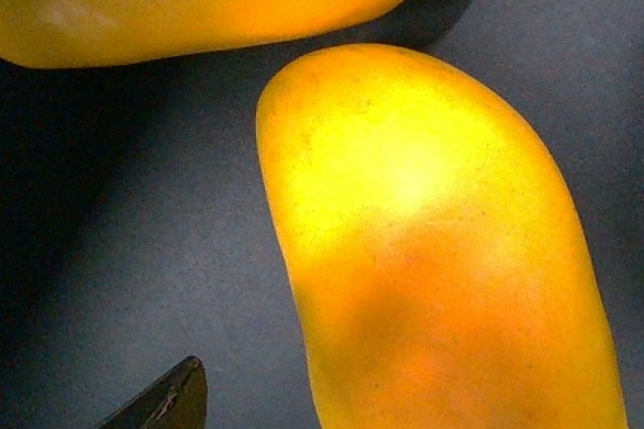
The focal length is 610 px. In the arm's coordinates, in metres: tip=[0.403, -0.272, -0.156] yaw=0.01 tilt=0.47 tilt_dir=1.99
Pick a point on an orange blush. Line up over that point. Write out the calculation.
Orange blush: pixel (441, 310)
Spot straight below the gripper: (453, 376)
Error right in the picture ≈ -0.003 m
Error up in the picture ≈ 0.011 m
Picture right, in the arm's axes = (cos(yaw), sin(yaw)) = (cos(0.01), sin(0.01)) = (1.000, 0.010)
Picture up, in the arm's axes = (-sin(yaw), cos(yaw)) = (-0.010, 1.000)
Move = error right * picture right + error up * picture up = -0.003 * (1.000, 0.010) + 0.011 * (-0.010, 1.000) = (-0.003, 0.011) m
Target = tip + move = (0.403, -0.272) + (-0.003, 0.011) = (0.400, -0.261) m
Length of the move = sqrt((-0.003)^2 + 0.011^2) = 0.011 m
Lined up before moving (within 0.02 m)? 0.011 < 0.02, so yes
